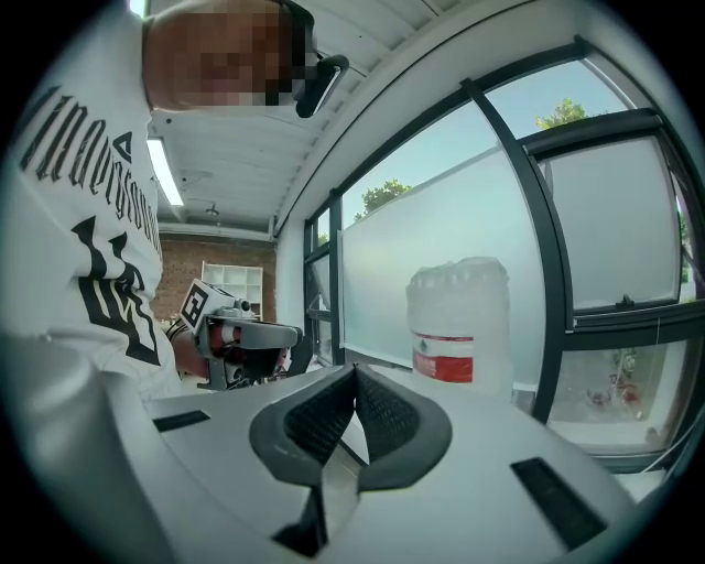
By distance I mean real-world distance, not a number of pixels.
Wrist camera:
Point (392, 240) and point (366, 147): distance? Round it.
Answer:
95 cm
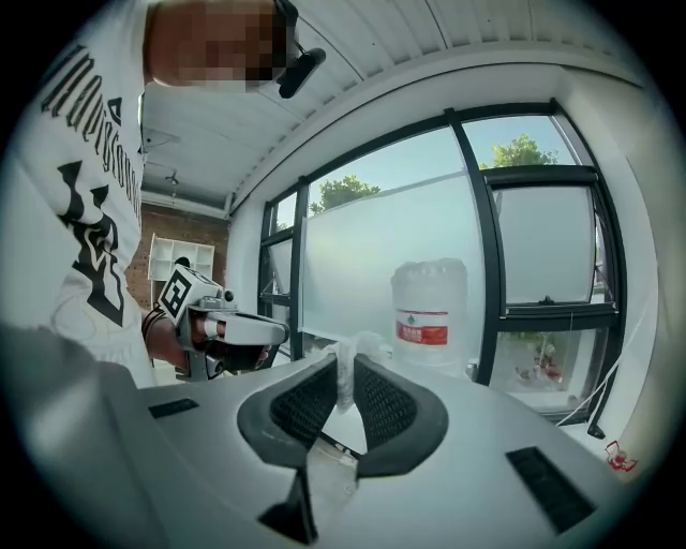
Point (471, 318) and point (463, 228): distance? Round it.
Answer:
55 cm
